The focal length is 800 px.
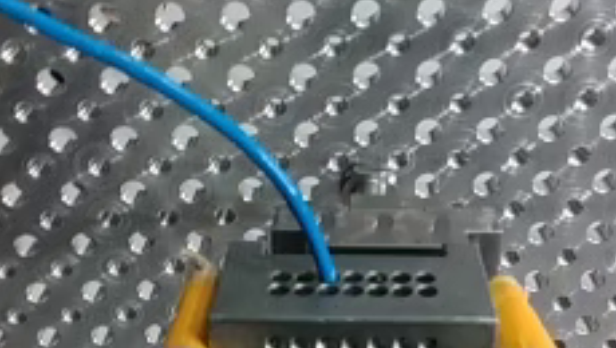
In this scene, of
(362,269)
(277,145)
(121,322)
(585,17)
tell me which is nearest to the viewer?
(362,269)

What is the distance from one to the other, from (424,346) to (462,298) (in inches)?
0.40

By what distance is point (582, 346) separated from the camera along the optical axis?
11.51 inches

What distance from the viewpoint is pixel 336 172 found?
0.27m

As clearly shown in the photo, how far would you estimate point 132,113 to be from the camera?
0.851 ft

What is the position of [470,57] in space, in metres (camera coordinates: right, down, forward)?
(0.050, -0.036, 0.246)

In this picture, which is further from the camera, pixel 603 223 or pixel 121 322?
pixel 121 322

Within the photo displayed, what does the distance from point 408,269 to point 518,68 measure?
132mm

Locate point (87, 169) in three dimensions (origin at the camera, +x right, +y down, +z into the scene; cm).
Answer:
(-7.3, -0.1, 26.9)

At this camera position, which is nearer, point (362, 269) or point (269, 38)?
point (362, 269)

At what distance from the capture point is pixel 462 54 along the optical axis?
0.805 feet

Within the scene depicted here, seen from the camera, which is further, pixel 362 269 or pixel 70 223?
pixel 70 223

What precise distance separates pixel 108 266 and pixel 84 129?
52mm

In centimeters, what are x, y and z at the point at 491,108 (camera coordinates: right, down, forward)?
(5.8, -2.1, 25.3)

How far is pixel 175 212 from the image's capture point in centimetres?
27.5

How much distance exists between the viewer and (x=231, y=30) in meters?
0.24

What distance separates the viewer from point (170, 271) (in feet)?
0.94

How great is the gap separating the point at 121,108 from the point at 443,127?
10.2 cm

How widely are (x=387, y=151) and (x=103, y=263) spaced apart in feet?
0.35

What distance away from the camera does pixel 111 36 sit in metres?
0.25

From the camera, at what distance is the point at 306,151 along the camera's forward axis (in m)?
0.26

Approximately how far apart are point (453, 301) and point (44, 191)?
0.596 feet

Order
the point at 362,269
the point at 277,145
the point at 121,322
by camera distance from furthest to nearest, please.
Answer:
the point at 121,322 > the point at 277,145 > the point at 362,269
